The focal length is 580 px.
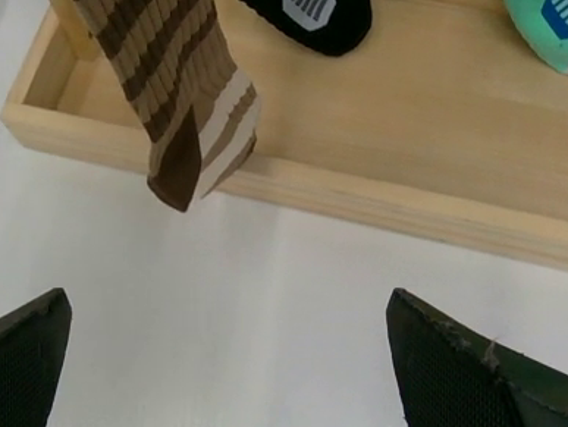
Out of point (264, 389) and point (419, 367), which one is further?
point (264, 389)

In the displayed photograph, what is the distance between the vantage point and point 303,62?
1.659 ft

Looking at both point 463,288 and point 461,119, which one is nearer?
point 463,288

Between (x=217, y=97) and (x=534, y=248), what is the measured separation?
0.846 feet

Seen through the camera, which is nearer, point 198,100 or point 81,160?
point 198,100

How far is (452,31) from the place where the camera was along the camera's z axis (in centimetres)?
51.8

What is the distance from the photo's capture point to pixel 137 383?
0.407 m

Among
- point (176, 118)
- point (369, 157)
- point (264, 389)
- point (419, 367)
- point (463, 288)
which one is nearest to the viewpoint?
point (419, 367)

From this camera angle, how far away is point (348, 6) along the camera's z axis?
0.487 metres

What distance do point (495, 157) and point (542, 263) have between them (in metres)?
0.091

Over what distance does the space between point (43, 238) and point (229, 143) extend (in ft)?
0.647

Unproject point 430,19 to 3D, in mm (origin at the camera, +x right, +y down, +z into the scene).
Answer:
(129, -172, 523)

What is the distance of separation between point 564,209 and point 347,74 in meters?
0.204

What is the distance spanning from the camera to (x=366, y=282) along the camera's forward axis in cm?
43.8

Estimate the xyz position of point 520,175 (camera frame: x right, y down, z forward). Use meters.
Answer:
(0.186, -0.030, 0.469)

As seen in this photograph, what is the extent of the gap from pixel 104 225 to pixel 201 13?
253mm

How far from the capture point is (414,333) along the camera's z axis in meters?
0.131

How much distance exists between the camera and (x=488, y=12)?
20.60 inches

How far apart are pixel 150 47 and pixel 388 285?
28.3 cm

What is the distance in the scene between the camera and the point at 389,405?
1.332ft

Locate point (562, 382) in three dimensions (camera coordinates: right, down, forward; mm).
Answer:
(44, 27, 93)

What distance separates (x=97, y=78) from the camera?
1.628 ft

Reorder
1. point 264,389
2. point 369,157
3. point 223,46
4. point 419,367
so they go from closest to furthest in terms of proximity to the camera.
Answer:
1. point 419,367
2. point 223,46
3. point 264,389
4. point 369,157
